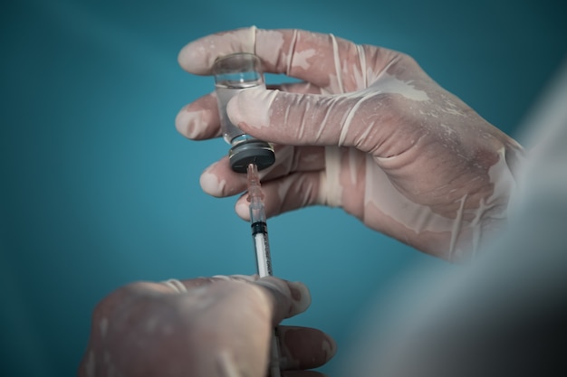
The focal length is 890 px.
What's your best estimate of how long the glass vial at (x=225, y=89) is? Roughly is fine.
~6 cm.
From this vantage point, how far off is the glass vial at (x=225, y=89)? Roughly is fine.
~41 cm.
Does the width of the glass vial at (x=225, y=89) exceed 1.1 cm? Yes or no?
Yes.
